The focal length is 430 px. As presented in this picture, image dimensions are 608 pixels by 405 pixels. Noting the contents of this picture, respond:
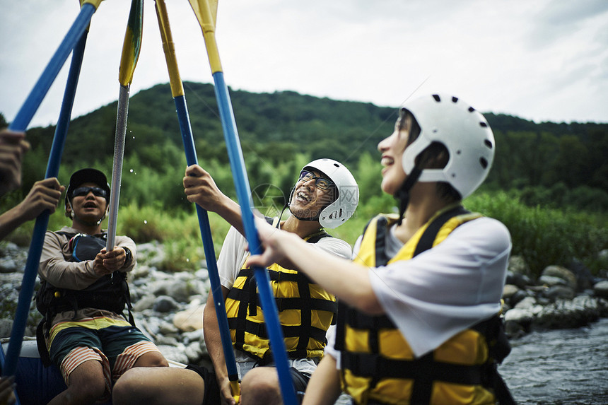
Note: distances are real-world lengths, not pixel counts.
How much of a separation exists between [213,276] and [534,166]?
10629 mm

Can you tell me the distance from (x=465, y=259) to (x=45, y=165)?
1.79 m

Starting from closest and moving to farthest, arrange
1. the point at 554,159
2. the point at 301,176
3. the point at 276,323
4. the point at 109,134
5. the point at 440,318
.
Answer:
the point at 440,318 < the point at 276,323 < the point at 301,176 < the point at 109,134 < the point at 554,159

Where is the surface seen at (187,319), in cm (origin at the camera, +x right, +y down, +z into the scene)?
(-149, 150, 553)

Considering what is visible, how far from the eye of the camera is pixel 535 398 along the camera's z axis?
184 inches

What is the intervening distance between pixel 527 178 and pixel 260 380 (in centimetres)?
1108

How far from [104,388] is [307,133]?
4.91 meters

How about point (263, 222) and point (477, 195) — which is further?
point (477, 195)

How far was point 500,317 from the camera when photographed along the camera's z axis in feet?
4.49

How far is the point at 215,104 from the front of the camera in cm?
210

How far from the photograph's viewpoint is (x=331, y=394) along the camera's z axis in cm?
153

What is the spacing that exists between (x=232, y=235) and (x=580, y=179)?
41.0 feet

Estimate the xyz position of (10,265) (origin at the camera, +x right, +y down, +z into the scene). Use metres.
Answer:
(-1.74, 0.37, 2.55)

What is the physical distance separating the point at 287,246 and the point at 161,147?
305 centimetres

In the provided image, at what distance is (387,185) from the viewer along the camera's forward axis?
4.72 ft

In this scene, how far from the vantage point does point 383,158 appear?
4.84 ft

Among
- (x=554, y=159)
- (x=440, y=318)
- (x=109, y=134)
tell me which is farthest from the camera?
(x=554, y=159)

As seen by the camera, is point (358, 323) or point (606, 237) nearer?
point (358, 323)

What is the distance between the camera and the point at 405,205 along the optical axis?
1.44m

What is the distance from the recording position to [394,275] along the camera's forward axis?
122cm

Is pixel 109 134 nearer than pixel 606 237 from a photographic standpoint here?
Yes

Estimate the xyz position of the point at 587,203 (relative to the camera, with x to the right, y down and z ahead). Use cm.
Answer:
(789, 2, 1197)

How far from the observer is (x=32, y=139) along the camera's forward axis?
164cm
